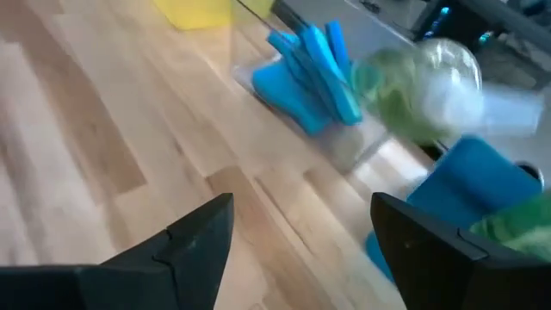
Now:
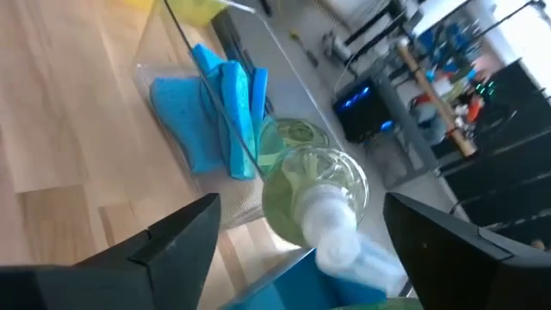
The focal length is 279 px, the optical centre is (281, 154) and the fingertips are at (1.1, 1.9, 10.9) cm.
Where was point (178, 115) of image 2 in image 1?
[281, 92]
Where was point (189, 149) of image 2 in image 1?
[300, 116]
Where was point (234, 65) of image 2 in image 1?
[311, 29]
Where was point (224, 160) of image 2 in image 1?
[331, 115]
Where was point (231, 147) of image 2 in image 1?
[334, 97]
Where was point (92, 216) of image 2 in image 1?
[253, 184]
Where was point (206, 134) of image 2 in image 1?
[308, 99]
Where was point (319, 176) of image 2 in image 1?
[423, 71]
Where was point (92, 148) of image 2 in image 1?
[232, 138]
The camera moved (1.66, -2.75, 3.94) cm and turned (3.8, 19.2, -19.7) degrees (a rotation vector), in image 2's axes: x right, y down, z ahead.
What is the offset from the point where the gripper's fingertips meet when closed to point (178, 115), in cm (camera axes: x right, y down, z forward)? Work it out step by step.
In image 1: (281, 92)
Lens distortion: small
With the camera's turn undone = (281, 92) rotated by (-3.8, -19.2, 19.7) degrees = (206, 96)
Shift in x = 206 - 178 = 28 px
Pixels from centre = 206 - 281 = -75 px
Depth = (focal length * move right - pixels from centre * move ahead) / shift = (279 * 1.66 - (-75) * 3.94) / 28 = (463.14 - (-295.5)) / 28 = 758.64 / 28 = 27.1 cm
Right of the camera = (x - centre x) * depth / focal length = (178 - 281) * 27.1 / 279 = -10.0 cm
Down from the camera = (y - centre y) * depth / focal length = (115 - 154) * 27.1 / 279 = -3.8 cm
From the fingertips = (right, down, depth) - fingertips = (-10.0, -3.8, 27.1) - (1.1, 1.9, 10.9) = (-11.1, -5.7, 16.2) cm
Between the fingers? no
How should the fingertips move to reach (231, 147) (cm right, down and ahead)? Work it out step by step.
In image 1: (334, 97)
Lens distortion: small
With the camera's turn undone = (334, 97) rotated by (-3.8, -19.2, 19.7) degrees = (254, 121)
Shift in y = 121 - 147 = -26 px
Pixels from centre = 121 - 154 = -33 px
Depth = (focal length * move down - pixels from centre * move ahead) / shift = (279 * (-2.75) - (-33) * 3.94) / (-26) = (-767.25 - (-130.02)) / (-26) = -637.23 / (-26) = 24.5 cm
Right of the camera = (x - centre x) * depth / focal length = (231 - 281) * 24.5 / 279 = -4.4 cm
Down from the camera = (y - centre y) * depth / focal length = (147 - 154) * 24.5 / 279 = -0.6 cm
From the fingertips = (right, down, depth) - fingertips = (-4.4, -0.6, 24.5) - (1.1, 1.9, 10.9) = (-5.5, -2.5, 13.6) cm
Between the fingers? no
